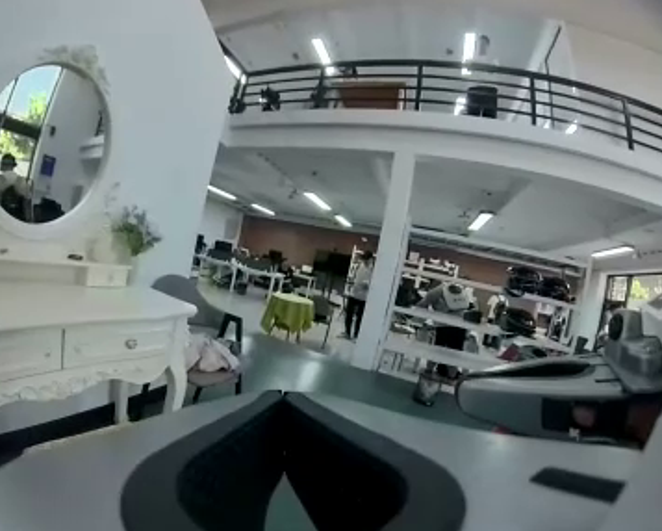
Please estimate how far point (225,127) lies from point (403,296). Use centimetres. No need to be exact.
341cm
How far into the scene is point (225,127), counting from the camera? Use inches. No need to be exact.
144in
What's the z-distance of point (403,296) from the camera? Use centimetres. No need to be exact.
327cm
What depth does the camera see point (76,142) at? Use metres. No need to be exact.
0.75m
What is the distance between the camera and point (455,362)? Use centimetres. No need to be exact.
277cm
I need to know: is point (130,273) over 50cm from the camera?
Yes
